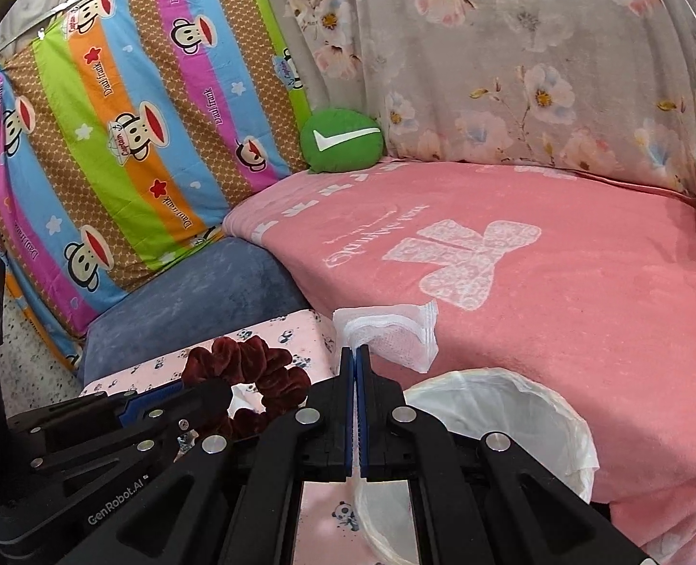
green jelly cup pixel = not visible
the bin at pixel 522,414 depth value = 30 cm
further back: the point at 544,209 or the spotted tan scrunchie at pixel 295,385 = no spotted tan scrunchie in this image
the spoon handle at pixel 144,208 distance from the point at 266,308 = not in frame
